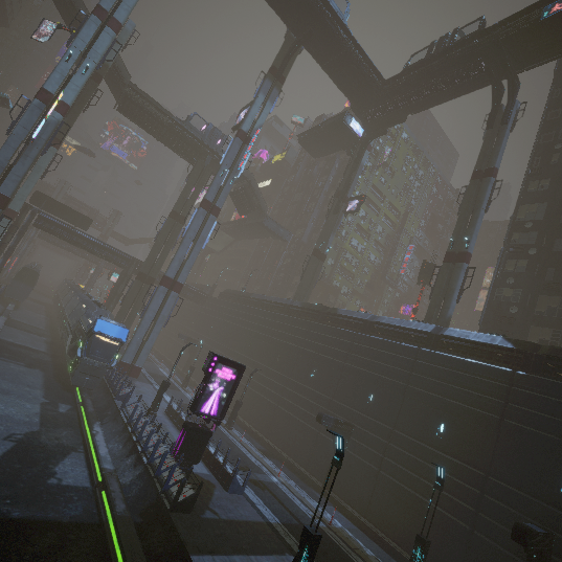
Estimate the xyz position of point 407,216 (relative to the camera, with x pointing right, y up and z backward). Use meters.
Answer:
(26.73, 13.69, -71.46)

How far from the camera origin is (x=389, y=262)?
68.6 metres

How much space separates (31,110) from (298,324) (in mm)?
29498

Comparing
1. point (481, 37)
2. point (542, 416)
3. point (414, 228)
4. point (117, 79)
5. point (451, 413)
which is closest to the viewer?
point (542, 416)

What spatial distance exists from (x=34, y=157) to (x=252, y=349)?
27.6 metres

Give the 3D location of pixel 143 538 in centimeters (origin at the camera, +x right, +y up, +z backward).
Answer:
(-512, -961, -1229)

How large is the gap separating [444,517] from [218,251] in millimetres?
63786

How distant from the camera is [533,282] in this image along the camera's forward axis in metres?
30.7

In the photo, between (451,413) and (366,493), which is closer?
(451,413)

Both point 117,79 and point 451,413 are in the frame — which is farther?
point 117,79

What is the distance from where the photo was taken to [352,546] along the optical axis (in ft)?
55.8

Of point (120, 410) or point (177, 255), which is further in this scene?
point (177, 255)

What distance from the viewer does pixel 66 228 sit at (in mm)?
42904

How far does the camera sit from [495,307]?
1239 inches

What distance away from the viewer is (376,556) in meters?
17.2

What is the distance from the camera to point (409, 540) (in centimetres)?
1961

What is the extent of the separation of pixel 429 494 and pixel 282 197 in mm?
63406

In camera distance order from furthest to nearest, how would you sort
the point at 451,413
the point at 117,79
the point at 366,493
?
the point at 117,79 > the point at 366,493 > the point at 451,413

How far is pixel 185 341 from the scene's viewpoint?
159 feet

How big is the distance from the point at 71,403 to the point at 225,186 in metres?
24.4

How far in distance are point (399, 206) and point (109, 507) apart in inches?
2810

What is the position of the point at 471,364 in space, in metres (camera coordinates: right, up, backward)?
(12.04, -5.31, -21.35)

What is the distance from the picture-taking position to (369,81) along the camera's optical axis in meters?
40.5
